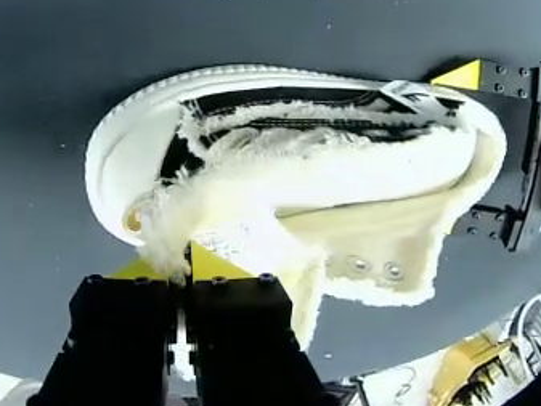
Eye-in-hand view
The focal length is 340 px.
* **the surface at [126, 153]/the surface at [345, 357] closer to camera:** the surface at [126, 153]
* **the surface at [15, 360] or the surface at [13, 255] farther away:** the surface at [15, 360]
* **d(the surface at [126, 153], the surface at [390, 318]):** 0.277 meters
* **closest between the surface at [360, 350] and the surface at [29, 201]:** the surface at [29, 201]
